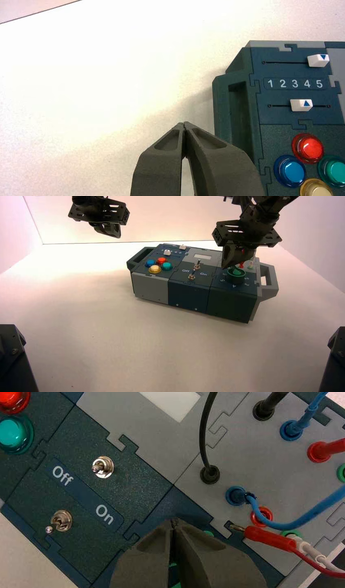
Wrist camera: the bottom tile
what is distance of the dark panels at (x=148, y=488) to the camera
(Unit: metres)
Approximately 0.160 meters.
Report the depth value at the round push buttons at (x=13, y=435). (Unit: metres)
Approximately 0.159 meters.
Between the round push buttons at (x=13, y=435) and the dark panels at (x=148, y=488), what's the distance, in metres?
Approximately 0.112 meters.
